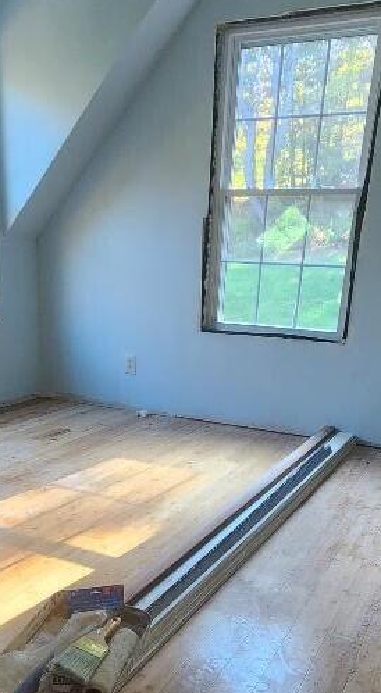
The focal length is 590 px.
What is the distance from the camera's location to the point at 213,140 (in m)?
3.82

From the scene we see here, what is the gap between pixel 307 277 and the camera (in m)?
3.69

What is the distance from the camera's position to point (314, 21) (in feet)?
11.6

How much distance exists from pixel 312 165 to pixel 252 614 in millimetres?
2679

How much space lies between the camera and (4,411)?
4.09 m

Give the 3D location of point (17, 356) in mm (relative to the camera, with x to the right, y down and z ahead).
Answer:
(-1278, 84, 4348)

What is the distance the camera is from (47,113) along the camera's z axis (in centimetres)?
385

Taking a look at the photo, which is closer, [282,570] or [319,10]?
[282,570]

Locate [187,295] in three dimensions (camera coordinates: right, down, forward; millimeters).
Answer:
(-29, -317, 3979)

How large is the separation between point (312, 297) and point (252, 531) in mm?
1817

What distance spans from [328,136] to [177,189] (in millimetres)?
949

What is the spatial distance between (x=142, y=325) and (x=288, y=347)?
1036mm

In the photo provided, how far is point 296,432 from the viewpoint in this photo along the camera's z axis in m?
3.75

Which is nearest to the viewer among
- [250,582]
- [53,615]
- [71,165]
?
[53,615]

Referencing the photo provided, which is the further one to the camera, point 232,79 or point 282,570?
point 232,79

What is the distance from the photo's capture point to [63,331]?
14.6ft

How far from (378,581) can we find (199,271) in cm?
238

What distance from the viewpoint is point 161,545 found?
2159 mm

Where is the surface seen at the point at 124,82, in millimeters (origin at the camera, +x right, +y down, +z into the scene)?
(-406, -1555, 3823)

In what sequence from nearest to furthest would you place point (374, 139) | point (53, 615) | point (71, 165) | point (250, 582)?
point (53, 615) < point (250, 582) < point (374, 139) < point (71, 165)

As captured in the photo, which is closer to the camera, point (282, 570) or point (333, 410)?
point (282, 570)

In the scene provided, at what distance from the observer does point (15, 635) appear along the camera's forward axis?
1521mm

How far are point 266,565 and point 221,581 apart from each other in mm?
213
